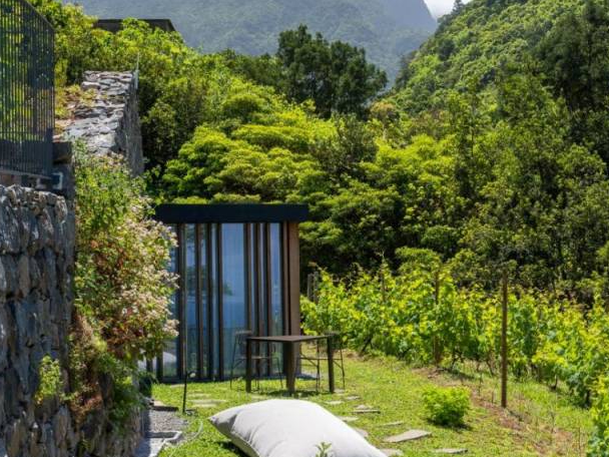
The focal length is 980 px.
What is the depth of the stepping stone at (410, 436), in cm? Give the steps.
Opposite edges: (384, 440), (429, 431)
Real size: about 36.9 cm
Size in the image = sqrt((429 - 384)^2 + (440 - 431)^2) = 46 px
Depth = focal length * real size / size in the image = 980 * 36.9 / 46 = 786.1 cm
